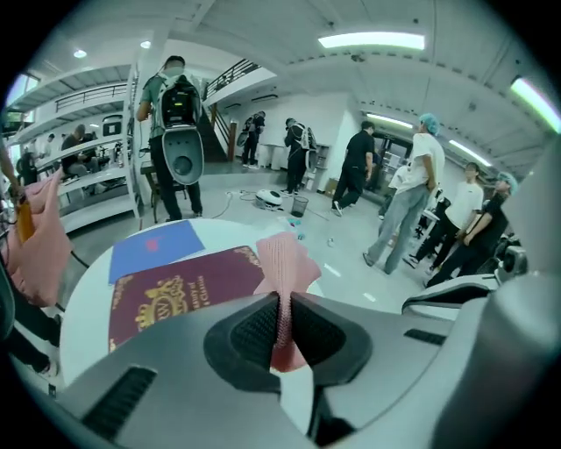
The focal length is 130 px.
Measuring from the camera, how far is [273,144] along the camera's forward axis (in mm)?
3799

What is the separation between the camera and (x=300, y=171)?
8.609 feet

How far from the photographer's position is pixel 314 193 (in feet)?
11.004

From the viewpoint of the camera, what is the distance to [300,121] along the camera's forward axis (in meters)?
3.145

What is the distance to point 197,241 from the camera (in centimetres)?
26.5

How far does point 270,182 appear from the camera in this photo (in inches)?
128.56

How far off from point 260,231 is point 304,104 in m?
4.381

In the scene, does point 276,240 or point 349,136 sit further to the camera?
point 349,136

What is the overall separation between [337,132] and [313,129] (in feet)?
2.142

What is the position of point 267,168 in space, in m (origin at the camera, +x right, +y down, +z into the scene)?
(-0.439, -1.715, 3.708)

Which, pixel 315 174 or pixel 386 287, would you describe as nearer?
pixel 386 287

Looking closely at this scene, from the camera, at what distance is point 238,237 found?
0.310 metres

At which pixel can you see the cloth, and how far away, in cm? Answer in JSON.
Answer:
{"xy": [282, 267], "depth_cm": 10.2}

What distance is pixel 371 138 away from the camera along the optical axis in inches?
67.84

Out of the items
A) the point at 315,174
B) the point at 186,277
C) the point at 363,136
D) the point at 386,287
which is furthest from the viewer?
the point at 315,174

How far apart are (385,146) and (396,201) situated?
4.435m

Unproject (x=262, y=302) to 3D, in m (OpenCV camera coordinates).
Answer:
(-0.015, 0.055, 0.089)

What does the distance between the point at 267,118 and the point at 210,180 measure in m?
3.153
